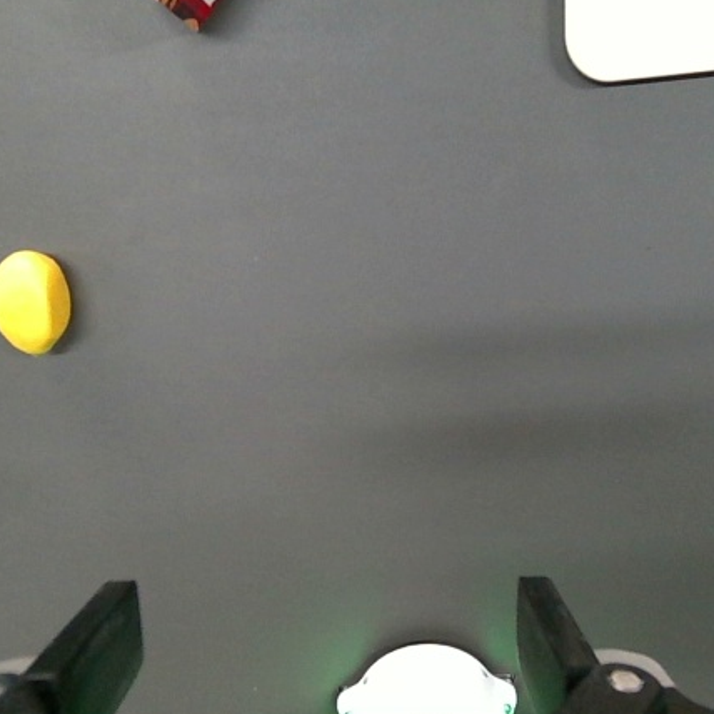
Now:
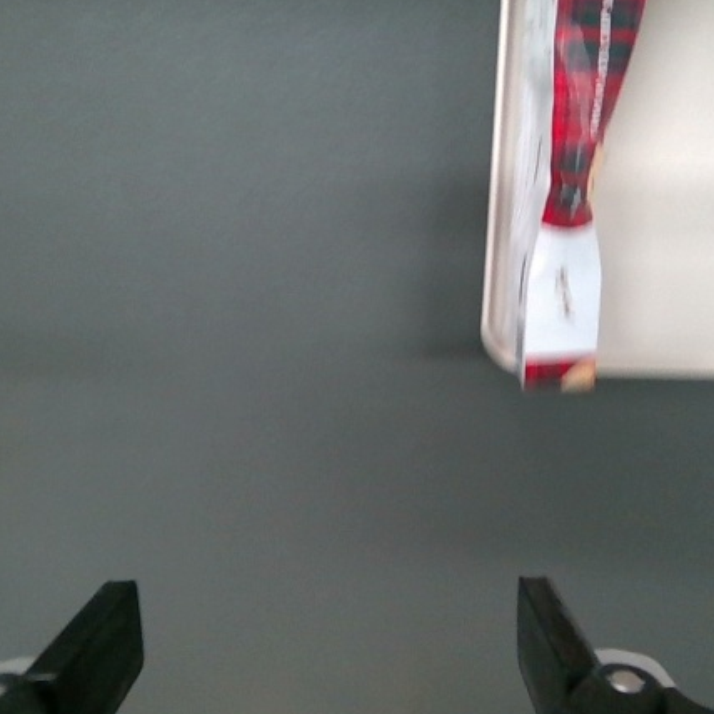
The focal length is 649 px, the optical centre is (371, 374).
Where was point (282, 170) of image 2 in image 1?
out of view
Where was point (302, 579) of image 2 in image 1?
[430, 289]
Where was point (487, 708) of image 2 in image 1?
[608, 411]
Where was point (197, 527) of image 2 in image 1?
[332, 244]
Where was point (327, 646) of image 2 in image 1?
[455, 362]
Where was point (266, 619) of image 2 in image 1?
[397, 340]
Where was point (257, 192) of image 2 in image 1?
out of view
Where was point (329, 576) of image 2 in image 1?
[455, 281]
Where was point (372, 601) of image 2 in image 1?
[496, 304]
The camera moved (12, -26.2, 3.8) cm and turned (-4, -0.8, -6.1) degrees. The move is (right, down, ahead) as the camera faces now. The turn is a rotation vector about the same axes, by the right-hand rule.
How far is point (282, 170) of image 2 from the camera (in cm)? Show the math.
In image 1: out of view, so can't triangulate
Estimated depth ≈ 38.3 cm
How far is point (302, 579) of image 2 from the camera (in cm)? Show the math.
In image 1: (430, 289)
Lens distortion: small
Without the rotation = (430, 289) rotated by (4, 0.8, 6.1) degrees = (451, 250)
Parallax in y = 250 - 579 = -329 px
Pixels from centre = 250 - 374 = -124 px
Depth = (focal length × move down - pixels from centre × move ahead) / parallax = (649 × (-26.2) - (-124) × 3.8) / (-329) = (-17003.8 - (-471.2)) / (-329) = -16532.6 / (-329) = 50.3 cm
